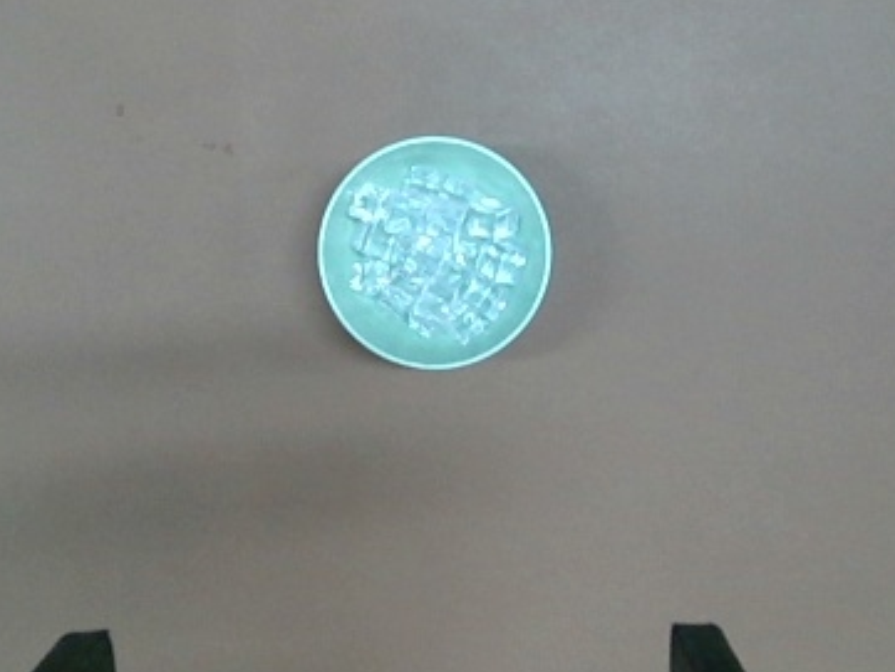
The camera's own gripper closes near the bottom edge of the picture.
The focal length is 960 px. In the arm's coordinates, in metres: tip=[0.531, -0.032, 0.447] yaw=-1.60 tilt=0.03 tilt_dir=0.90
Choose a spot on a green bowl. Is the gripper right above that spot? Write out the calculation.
Green bowl: at (432, 231)
Going straight down, the gripper lands at: (449, 325)
Error right in the image ~ -0.010 m
Error up in the image ~ 0.057 m
Image right, in the arm's axes = (cos(yaw), sin(yaw)) = (cos(-1.60), sin(-1.60)) = (-0.029, -1.000)
Image up, in the arm's axes = (-sin(yaw), cos(yaw)) = (1.000, -0.029)
Move = error right * image right + error up * image up = -0.010 * (-0.029, -1.000) + 0.057 * (1.000, -0.029) = (0.057, 0.008) m
New position = tip + move = (0.531, -0.032) + (0.057, 0.008) = (0.588, -0.024) m
Distance to move = sqrt(0.057**2 + 0.008**2) = 0.058 m
Lined up (within 0.02 m)? 0.058 >= 0.02, so no
